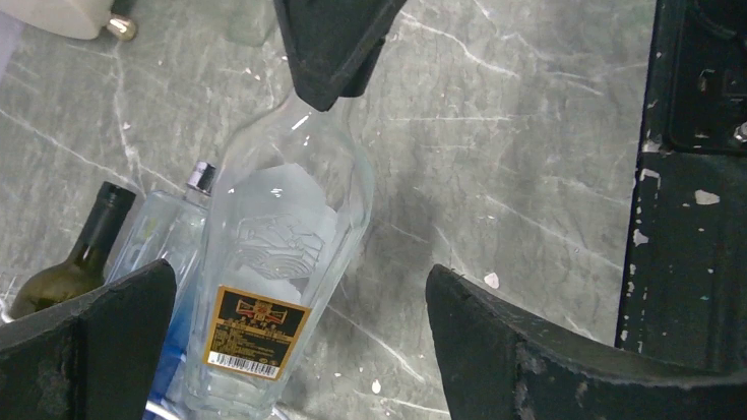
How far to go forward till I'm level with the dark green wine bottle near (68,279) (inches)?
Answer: 4.1
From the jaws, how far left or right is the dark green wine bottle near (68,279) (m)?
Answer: 0.196 to the left
